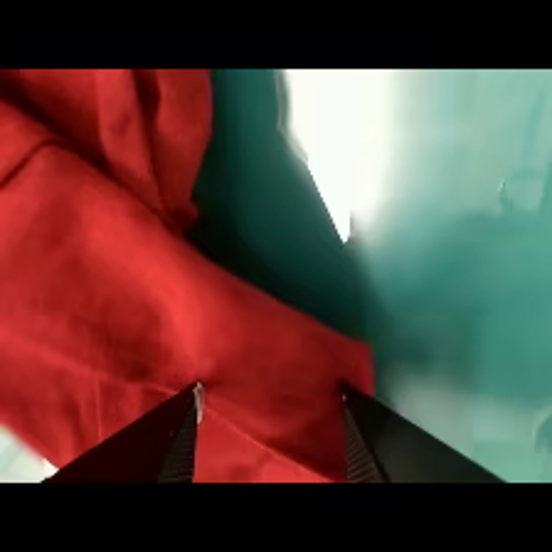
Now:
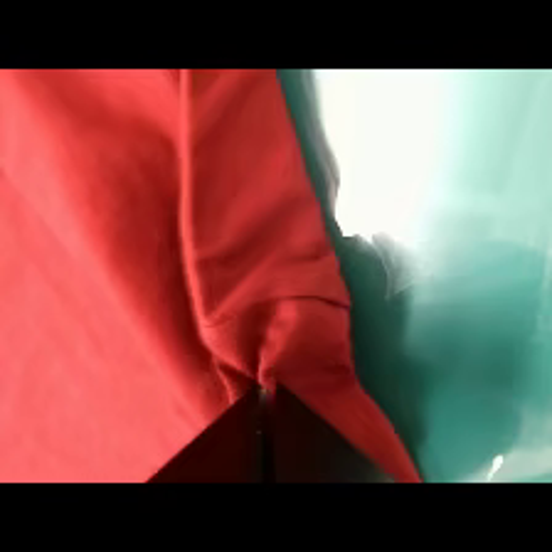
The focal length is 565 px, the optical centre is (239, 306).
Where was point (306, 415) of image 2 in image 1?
on the gripper
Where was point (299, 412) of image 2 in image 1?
on the gripper
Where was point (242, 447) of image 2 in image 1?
on the gripper
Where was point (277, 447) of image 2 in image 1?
on the gripper
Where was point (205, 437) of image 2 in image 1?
on the gripper
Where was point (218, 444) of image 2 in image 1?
on the gripper
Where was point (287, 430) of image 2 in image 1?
on the gripper
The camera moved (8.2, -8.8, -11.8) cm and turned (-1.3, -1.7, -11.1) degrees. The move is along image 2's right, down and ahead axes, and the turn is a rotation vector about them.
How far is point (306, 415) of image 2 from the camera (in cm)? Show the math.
In image 1: it moves with the camera, so can't triangulate
Depth by eye: about 13.8 cm
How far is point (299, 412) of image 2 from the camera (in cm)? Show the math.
In image 1: it moves with the camera, so can't triangulate
Depth by eye: about 14.0 cm
